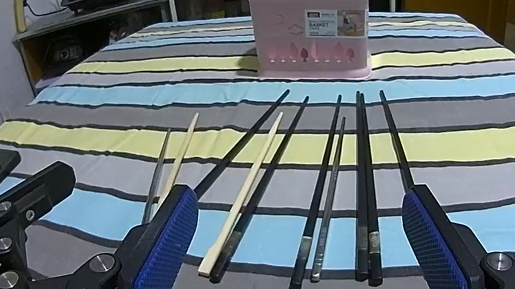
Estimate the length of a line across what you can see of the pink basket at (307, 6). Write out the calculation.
Actual size ≈ 13.8 cm
Edges: (252, 18), (367, 18)
Apparent size = 367 - 252 = 115 px
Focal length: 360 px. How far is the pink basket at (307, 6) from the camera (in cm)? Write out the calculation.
Depth = focal length × actual size / apparent size = 360 × 13.8 / 115 = 43.2 cm
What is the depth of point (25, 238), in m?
0.102
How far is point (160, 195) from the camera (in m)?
0.263
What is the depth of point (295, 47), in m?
0.431
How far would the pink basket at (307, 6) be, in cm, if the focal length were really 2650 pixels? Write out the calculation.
Depth = focal length × actual size / apparent size = 2650 × 13.8 / 115 = 318.0 cm
